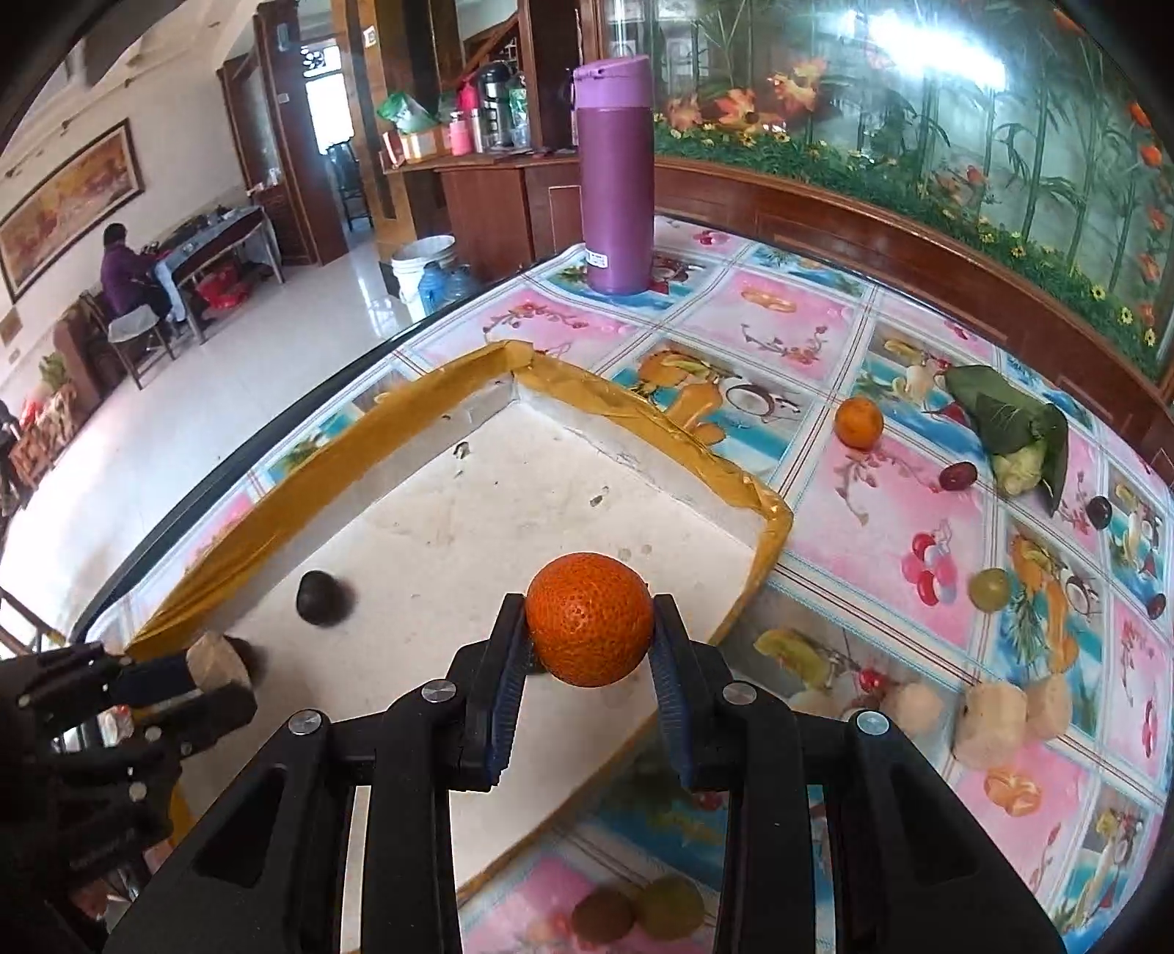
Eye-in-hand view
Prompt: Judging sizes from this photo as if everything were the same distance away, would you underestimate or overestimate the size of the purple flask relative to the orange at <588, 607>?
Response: underestimate

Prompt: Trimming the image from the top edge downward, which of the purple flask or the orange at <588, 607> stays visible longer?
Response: the orange

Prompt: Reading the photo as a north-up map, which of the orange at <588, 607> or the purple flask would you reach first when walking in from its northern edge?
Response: the purple flask

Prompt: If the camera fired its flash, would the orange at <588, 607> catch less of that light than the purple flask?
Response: no

